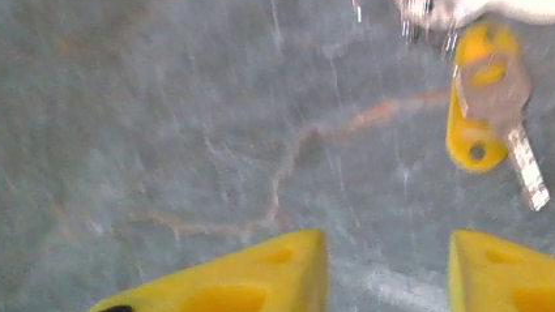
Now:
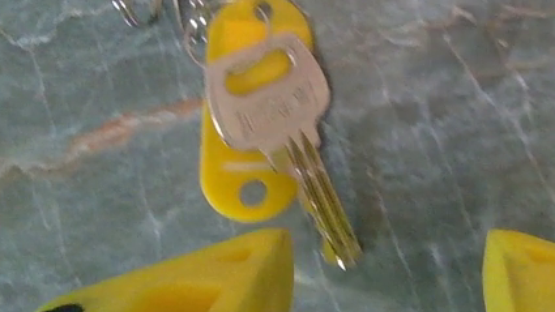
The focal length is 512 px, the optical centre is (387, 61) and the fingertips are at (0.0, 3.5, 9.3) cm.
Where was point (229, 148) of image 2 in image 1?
[465, 121]
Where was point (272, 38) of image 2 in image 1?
[495, 53]
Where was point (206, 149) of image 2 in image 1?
[452, 120]
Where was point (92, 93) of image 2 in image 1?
[368, 86]
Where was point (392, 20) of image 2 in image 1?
out of view
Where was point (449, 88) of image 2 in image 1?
out of view
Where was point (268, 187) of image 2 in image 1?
[487, 149]
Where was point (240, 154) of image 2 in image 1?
[472, 125]
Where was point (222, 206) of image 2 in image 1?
[458, 158]
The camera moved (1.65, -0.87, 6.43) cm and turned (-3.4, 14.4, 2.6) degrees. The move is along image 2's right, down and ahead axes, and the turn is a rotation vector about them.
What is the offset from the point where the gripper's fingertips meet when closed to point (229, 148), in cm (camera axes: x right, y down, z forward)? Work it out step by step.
Match in image 1: (465, 121)
Lens distortion: small
Without the rotation = (465, 121) rotated by (3.4, -14.4, -2.6) degrees = (337, 89)
Disparity in x = 337 - 229 = 108 px
Pixels from centre = 337 - 387 = -50 px
Depth = (focal length * move right - pixels from centre * move ahead) / disparity = (512 * 1.65 - (-50) * 6.43) / 108 = (844.8 - (-321.5)) / 108 = 1166.3 / 108 = 10.8 cm
Right of the camera = (x - centre x) * depth / focal length = (229 - 387) * 10.8 / 512 = -3.3 cm
Down from the camera = (y - centre y) * depth / focal length = (148 - 61) * 10.8 / 512 = 1.8 cm
Offset = (right, down, depth) - fingertips = (-3.3, 1.8, 10.8) - (0.0, 3.5, 9.3) = (-3.3, -1.7, 1.5) cm
Between the fingers? no
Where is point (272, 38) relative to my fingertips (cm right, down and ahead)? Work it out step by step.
Match in image 1: (495, 53)
Lens distortion: small
Without the rotation = (495, 53) rotated by (3.4, -14.4, -2.6) degrees = (364, 21)
Disparity in x = 364 - 272 = 92 px
Pixels from centre = 364 - 387 = -23 px
Depth = (focal length * move right - pixels from centre * move ahead) / disparity = (512 * 1.65 - (-23) * 6.43) / 92 = (844.8 - (-147.89)) / 92 = 992.69 / 92 = 10.8 cm
Right of the camera = (x - centre x) * depth / focal length = (272 - 387) * 10.8 / 512 = -2.4 cm
Down from the camera = (y - centre y) * depth / focal length = (38 - 61) * 10.8 / 512 = -0.5 cm
Offset = (right, down, depth) - fingertips = (-2.4, -0.5, 10.8) - (0.0, 3.5, 9.3) = (-2.4, -4.0, 1.5) cm
Between the fingers? no
